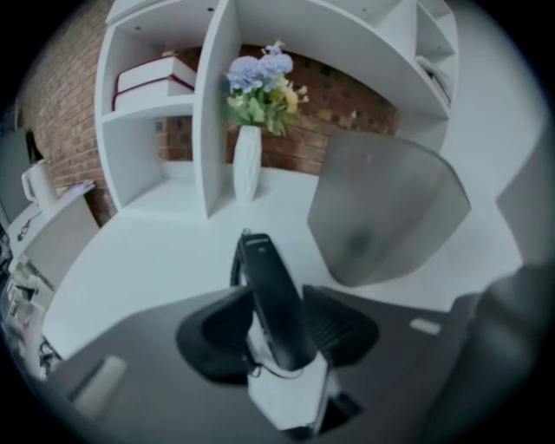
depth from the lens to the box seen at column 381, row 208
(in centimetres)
approx. 12.8 cm
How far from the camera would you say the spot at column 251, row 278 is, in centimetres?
approx. 14.8 cm
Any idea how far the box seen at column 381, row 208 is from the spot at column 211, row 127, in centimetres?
approx. 32.9 cm
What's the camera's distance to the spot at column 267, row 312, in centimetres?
approx. 12.0 cm
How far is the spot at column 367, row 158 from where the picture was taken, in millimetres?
approx. 141 mm
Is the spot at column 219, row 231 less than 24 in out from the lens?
yes
